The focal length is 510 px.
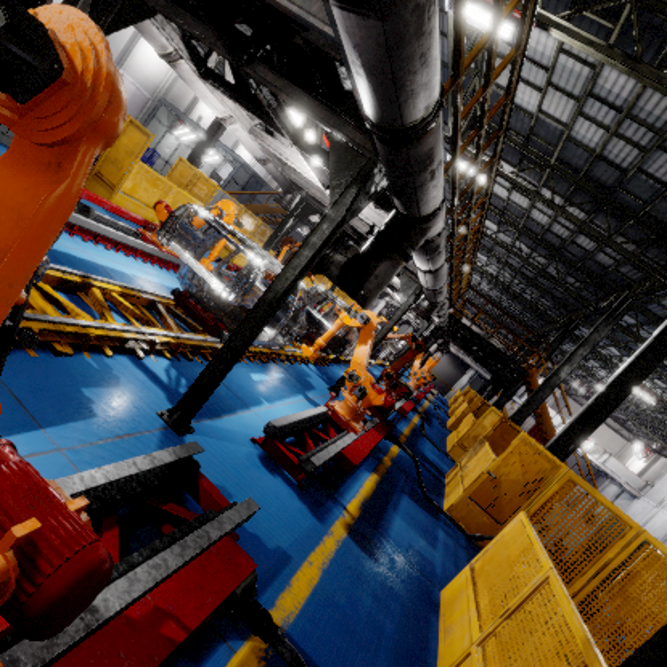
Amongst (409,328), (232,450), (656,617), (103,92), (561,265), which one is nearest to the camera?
(103,92)

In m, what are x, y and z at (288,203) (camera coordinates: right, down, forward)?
(-1.28, -3.44, 13.62)

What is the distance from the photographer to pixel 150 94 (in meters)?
35.1

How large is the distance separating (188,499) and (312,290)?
37.4 ft

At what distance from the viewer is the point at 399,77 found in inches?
112

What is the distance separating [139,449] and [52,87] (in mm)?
3646

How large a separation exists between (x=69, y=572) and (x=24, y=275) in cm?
93

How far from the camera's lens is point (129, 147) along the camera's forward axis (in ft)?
42.4

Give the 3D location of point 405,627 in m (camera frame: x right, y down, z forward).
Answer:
(0.70, 2.99, 5.31)

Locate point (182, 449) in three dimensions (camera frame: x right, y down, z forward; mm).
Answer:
(-1290, 976, 4184)

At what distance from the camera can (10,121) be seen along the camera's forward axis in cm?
140

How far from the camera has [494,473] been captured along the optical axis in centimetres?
1062

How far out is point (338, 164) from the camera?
205 inches

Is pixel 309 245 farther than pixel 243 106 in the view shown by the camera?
No

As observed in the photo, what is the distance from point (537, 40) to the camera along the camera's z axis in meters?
12.4

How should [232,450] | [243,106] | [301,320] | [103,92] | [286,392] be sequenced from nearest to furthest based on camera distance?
[103,92] → [232,450] → [243,106] → [286,392] → [301,320]

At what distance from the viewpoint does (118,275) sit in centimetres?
853

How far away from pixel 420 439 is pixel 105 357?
12937 mm

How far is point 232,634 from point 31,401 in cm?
236

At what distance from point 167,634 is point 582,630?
113 inches

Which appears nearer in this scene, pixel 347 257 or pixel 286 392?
pixel 347 257

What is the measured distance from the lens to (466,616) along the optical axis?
5552mm

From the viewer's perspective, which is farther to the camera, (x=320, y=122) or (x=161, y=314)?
(x=161, y=314)
